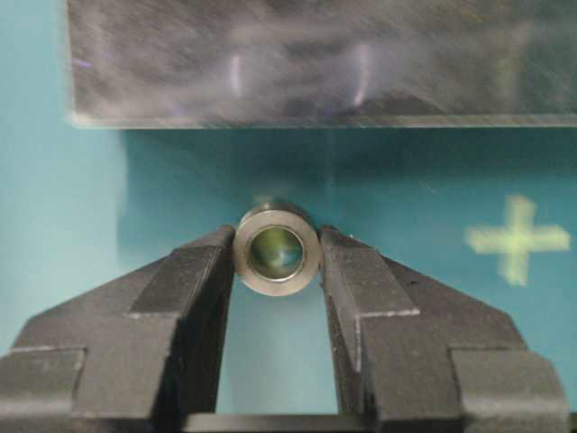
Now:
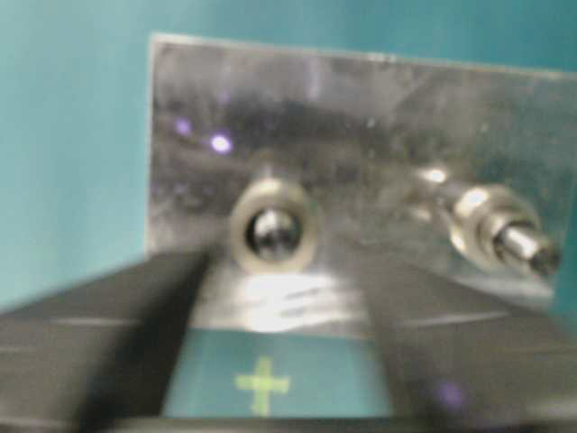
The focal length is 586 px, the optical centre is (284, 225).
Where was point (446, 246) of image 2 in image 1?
out of view
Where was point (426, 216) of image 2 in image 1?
out of view
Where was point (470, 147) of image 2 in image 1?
out of view
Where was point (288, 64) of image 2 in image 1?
out of view
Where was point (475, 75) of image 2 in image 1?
out of view
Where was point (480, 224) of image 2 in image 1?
out of view
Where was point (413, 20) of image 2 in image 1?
out of view
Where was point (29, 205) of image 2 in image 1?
out of view
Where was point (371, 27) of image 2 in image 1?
out of view
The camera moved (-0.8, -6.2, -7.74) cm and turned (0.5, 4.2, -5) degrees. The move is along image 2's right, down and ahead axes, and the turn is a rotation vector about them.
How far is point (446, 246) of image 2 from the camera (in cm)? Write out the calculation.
Match in image 1: out of view, so can't triangulate
Estimated depth ≈ 20.7 cm
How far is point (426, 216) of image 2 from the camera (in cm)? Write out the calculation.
Match in image 1: out of view, so can't triangulate
Estimated depth ≈ 20.5 cm
